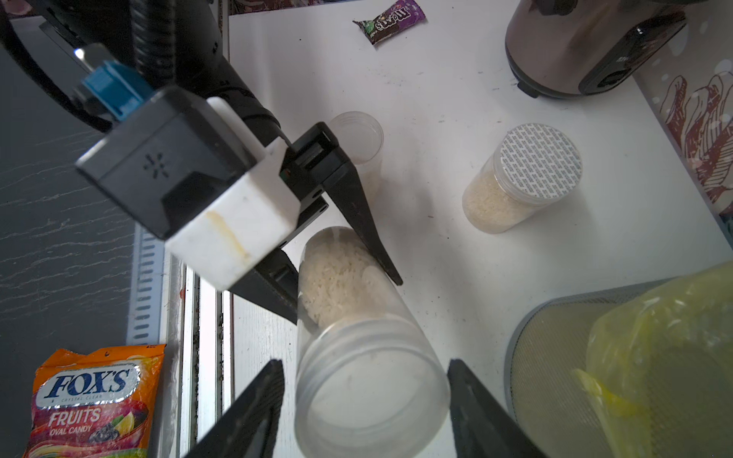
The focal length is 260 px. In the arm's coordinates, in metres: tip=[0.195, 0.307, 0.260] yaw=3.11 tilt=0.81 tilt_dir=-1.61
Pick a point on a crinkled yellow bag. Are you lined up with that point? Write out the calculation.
Crinkled yellow bag: pixel (662, 336)
Going straight down, the gripper lands at: (361, 339)
Offset right in the picture ≈ 0.179 m
Offset up in the picture ≈ 0.012 m
Picture right, in the arm's axes = (cos(yaw), sin(yaw)) = (cos(3.11), sin(3.11)) = (-1.000, 0.032)
Picture up, in the arm's axes = (-sin(yaw), cos(yaw)) = (-0.032, -1.000)
Move = offset right × picture right + offset up × picture up = 0.179 × (-1.000, 0.032) + 0.012 × (-0.032, -1.000) = (-0.179, -0.006) m
Goal = tip + move = (0.195, 0.307) + (-0.179, -0.006) = (0.016, 0.301) m
Distance to move = √((-0.179)² + (-0.006)²) = 0.179 m
Lined up (within 0.02 m)? 0.179 ≥ 0.02, so no
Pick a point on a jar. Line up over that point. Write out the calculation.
Jar: pixel (530, 172)
Going straight down, the gripper lands at: (361, 339)
Offset right in the picture ≈ 0.168 m
Offset up in the picture ≈ 0.154 m
Picture right, in the arm's axes = (cos(yaw), sin(yaw)) = (cos(3.11), sin(3.11)) = (-1.000, 0.032)
Picture up, in the arm's axes = (-sin(yaw), cos(yaw)) = (-0.032, -1.000)
Move = offset right × picture right + offset up × picture up = 0.168 × (-1.000, 0.032) + 0.154 × (-0.032, -1.000) = (-0.173, -0.149) m
Goal = tip + move = (0.195, 0.307) + (-0.173, -0.149) = (0.022, 0.158) m
Distance to move = √((-0.173)² + (-0.149)²) = 0.228 m
Lined up to begin with (within 0.02 m)? 0.228 ≥ 0.02, so no
